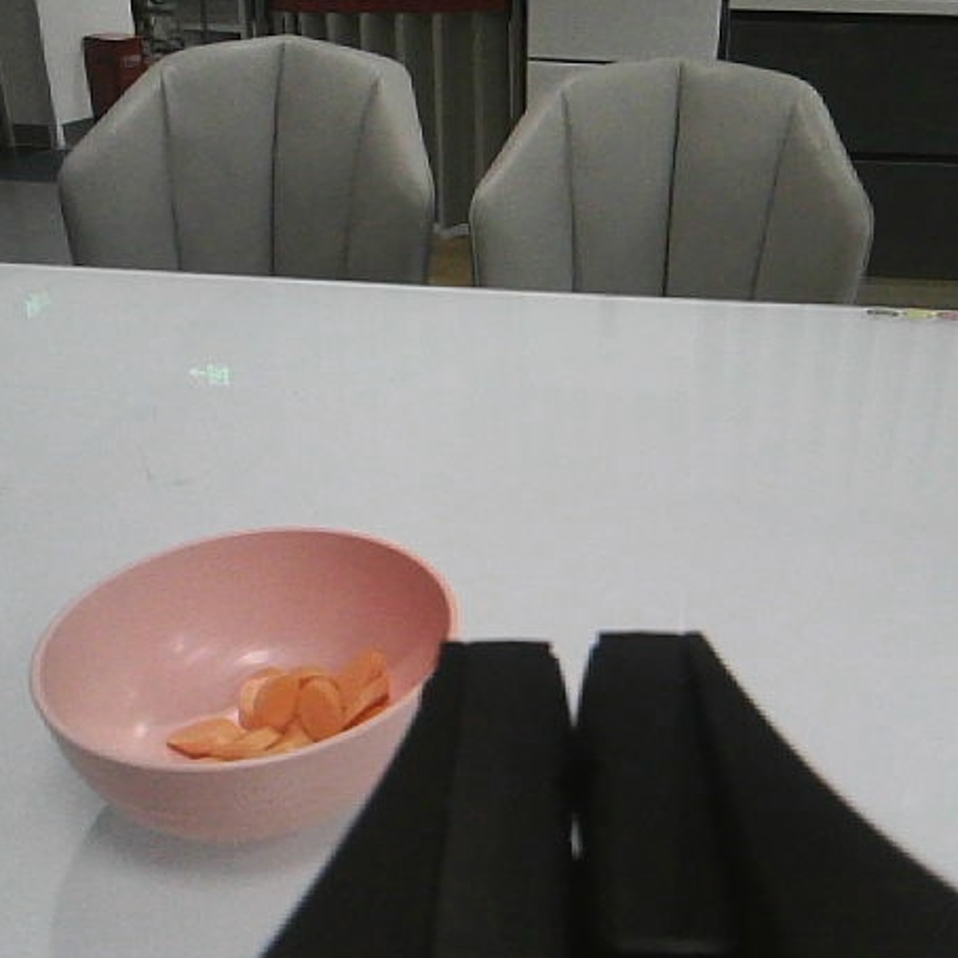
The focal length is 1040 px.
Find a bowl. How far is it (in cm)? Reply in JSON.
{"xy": [155, 650], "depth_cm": 38.8}
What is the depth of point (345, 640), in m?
0.412
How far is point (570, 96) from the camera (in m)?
1.305
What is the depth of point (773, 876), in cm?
7.3
